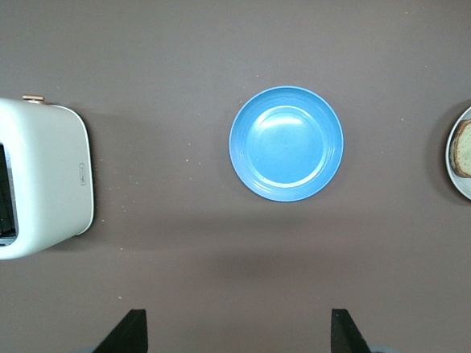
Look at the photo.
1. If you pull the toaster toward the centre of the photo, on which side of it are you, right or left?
Right
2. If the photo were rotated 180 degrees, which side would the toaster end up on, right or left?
Right
